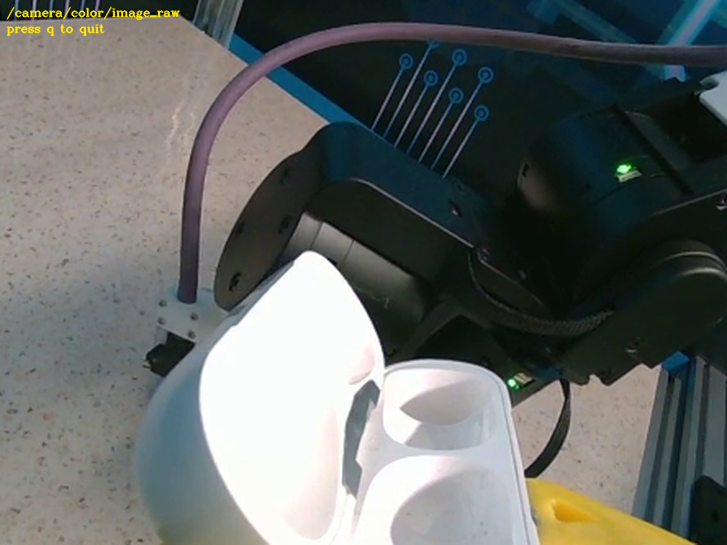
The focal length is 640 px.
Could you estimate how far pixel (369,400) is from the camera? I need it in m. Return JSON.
{"estimate_m": 0.088}
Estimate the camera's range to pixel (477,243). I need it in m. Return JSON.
{"estimate_m": 0.199}
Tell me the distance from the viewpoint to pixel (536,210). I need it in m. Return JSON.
{"estimate_m": 0.217}
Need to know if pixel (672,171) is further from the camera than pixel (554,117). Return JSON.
{"estimate": false}
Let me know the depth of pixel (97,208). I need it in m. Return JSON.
{"estimate_m": 0.484}
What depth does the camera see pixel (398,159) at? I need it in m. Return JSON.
{"estimate_m": 0.208}
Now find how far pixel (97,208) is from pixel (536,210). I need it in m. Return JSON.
{"estimate_m": 0.369}
